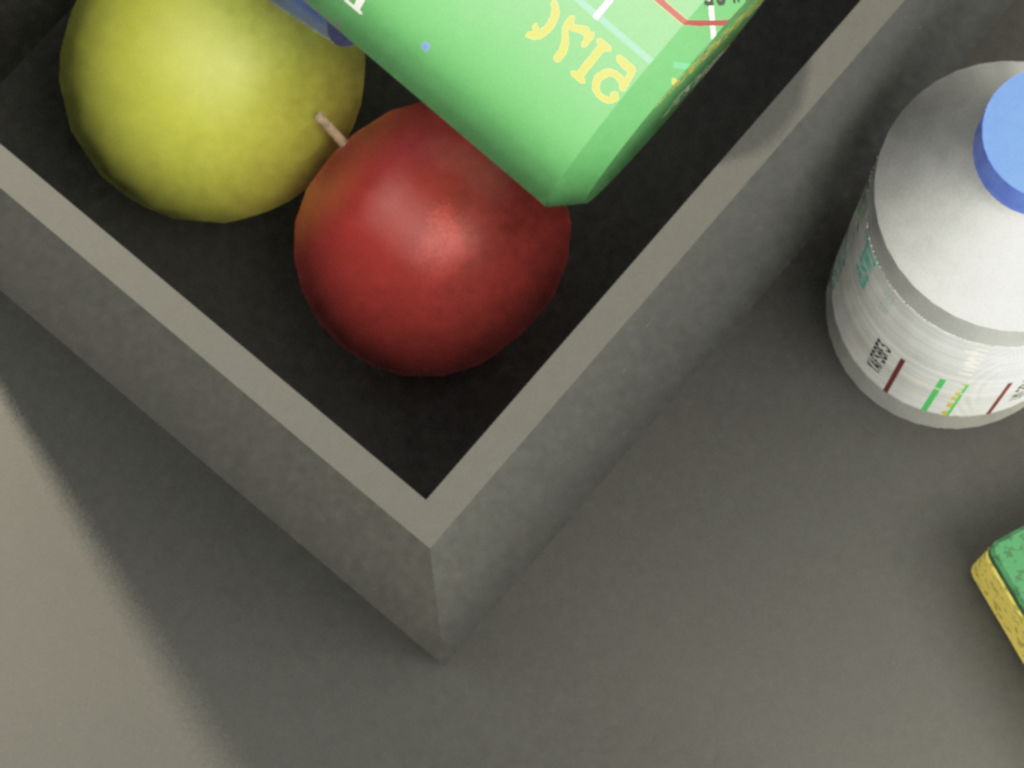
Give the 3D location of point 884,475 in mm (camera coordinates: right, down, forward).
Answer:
(97, 24, 762)

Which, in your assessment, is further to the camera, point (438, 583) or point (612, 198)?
point (612, 198)

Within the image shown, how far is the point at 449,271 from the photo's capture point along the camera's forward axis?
0.697 meters

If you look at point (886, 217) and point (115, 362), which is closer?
point (886, 217)

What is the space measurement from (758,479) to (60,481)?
182 mm

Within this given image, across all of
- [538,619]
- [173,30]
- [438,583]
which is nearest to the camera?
[438,583]

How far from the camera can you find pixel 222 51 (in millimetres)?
705

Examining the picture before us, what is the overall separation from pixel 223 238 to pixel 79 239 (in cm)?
17.5

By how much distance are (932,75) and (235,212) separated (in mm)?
183

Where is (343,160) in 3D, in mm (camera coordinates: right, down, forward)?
(-41, -55, 712)

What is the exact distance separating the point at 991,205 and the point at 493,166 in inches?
4.94

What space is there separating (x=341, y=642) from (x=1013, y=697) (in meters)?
0.173

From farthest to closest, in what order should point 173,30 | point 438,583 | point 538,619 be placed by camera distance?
point 538,619
point 173,30
point 438,583

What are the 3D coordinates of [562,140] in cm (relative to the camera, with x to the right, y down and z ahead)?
(1.1, -5.1, 60.8)

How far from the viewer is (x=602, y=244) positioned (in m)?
0.774

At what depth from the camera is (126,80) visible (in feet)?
2.326

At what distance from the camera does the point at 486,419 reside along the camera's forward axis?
0.762 meters

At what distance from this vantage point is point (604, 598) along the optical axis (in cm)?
75.4

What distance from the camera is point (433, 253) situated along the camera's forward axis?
27.39 inches

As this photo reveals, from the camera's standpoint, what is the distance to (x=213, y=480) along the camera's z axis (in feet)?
2.497

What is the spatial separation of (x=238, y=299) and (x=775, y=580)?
0.159 m

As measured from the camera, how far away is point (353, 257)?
0.701 m

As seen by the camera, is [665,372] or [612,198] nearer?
[665,372]
